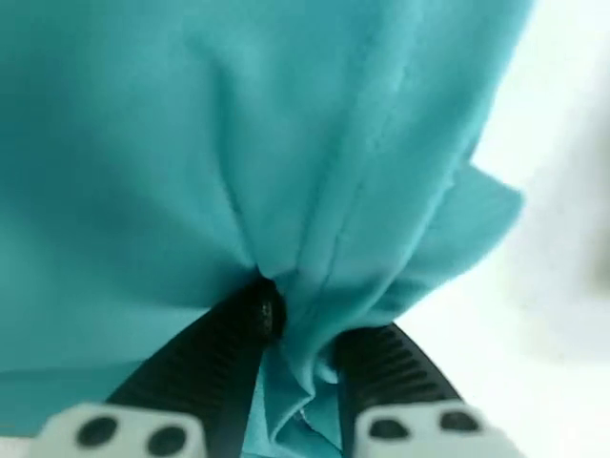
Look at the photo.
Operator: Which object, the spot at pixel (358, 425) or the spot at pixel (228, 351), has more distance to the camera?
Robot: It would be the spot at pixel (228, 351).
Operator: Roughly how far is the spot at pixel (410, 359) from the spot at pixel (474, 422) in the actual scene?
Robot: The distance is about 2.1 centimetres.
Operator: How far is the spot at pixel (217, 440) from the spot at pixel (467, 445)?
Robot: roughly 4.4 centimetres
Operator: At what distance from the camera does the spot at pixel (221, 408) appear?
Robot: The depth is 8.2 centimetres.
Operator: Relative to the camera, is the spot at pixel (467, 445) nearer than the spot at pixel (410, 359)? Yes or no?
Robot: Yes
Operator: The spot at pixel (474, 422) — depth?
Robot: The spot at pixel (474, 422) sits about 7.7 centimetres away.
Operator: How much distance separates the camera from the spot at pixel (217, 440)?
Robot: Depth: 8.0 centimetres.
